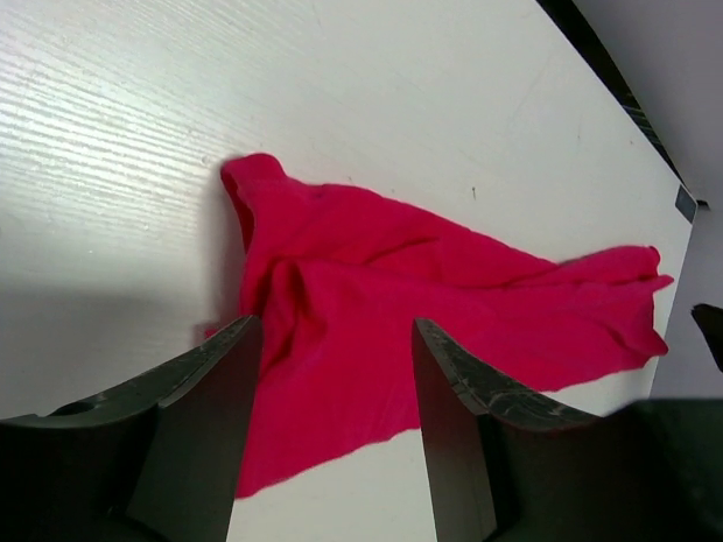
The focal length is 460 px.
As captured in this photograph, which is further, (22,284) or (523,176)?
(523,176)

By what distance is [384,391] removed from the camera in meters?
0.31

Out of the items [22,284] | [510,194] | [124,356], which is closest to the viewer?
[22,284]

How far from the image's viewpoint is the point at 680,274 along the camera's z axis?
2.688ft

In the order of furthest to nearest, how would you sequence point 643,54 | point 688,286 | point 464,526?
point 688,286 → point 643,54 → point 464,526

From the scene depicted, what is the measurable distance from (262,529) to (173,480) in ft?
0.80

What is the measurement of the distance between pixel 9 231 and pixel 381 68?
21.8 cm

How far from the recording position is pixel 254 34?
23.1 cm

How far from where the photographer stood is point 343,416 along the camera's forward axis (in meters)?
0.29

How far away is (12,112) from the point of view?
17.3cm

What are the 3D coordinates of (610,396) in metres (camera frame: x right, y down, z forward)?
(0.348, 0.176, 0.639)

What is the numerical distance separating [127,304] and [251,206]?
0.244 ft

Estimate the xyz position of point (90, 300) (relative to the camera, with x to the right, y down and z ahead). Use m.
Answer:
(-0.122, 0.013, 0.202)

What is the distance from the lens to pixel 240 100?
0.763 feet

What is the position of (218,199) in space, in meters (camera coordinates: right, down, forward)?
(-0.073, -0.036, 0.233)

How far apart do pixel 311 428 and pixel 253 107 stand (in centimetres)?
18.3

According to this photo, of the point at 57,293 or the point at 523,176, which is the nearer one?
the point at 57,293

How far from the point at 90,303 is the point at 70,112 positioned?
0.269 ft

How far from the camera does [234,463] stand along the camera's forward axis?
117mm

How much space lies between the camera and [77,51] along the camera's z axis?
0.18m

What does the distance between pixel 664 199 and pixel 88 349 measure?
0.73 metres

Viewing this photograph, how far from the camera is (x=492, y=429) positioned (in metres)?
0.06

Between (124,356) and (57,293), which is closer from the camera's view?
(57,293)
